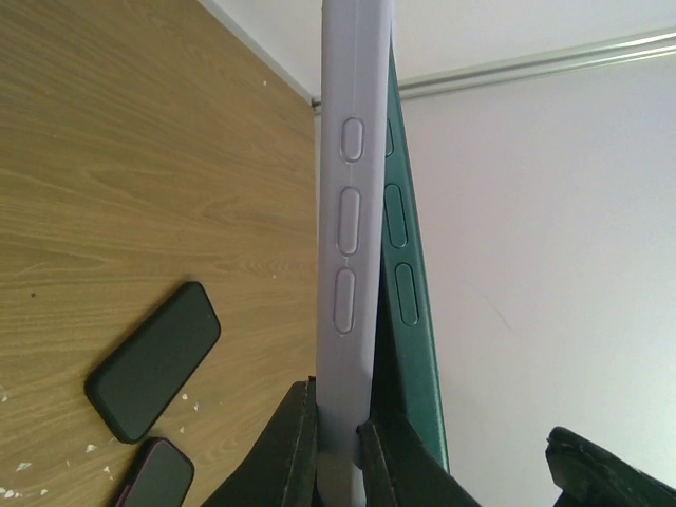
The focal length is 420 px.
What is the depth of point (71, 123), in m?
0.313
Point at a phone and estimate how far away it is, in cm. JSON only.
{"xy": [132, 386], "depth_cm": 34.2}
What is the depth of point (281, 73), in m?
0.664
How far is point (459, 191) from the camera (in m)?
0.727
